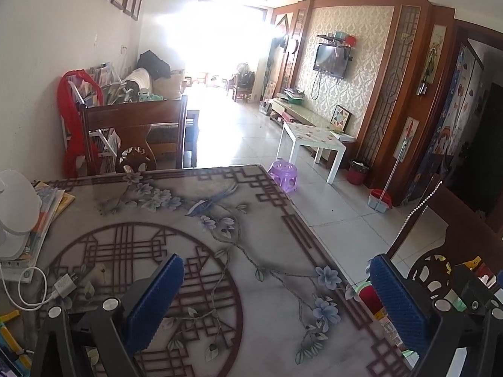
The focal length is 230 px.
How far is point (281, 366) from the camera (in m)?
0.292
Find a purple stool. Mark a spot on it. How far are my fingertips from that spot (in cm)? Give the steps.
Where the fingertips would meet: at (277, 252), depth ~ 13.1 cm
Purple stool: at (282, 171), depth ~ 200.2 cm
Ahead = object depth - fingertip depth = 200.2 - 13.1 = 187.1 cm
Right of the fingertips ~ 4.2 cm
Down from the fingertips ~ -22.3 cm
Straight-line distance = sqrt(ahead**2 + right**2 + down**2) = sqrt(187.1**2 + 4.2**2 + (-22.3)**2) = 188.5 cm
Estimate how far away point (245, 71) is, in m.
4.651
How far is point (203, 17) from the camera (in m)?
3.669
